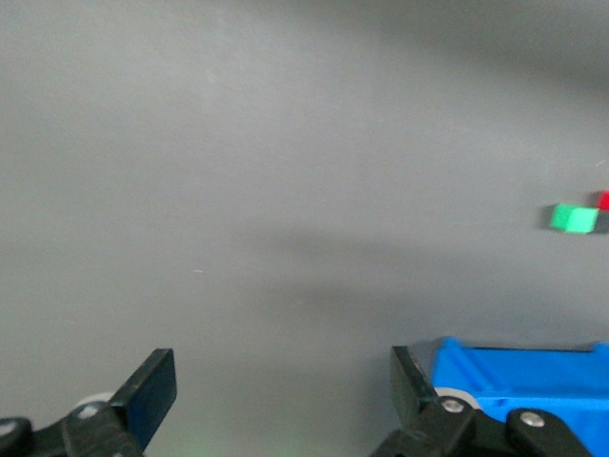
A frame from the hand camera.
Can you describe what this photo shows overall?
A mostly bare grey surface fills the view, with two black gripper fingers reaching in from the bottom edge. A blue plastic object, possibly a bin, sits at the lower right behind one of the fingers. Farther up at the right edge are a small green block and a red one that is partly cut off.
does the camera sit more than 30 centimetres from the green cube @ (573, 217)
Yes
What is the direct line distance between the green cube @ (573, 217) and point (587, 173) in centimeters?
7.2
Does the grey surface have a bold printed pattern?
No, it is plain grey with soft shadows and a few tiny light specks.
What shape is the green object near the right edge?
Roughly a cube
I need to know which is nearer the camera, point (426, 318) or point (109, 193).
point (109, 193)
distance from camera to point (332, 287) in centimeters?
56.4
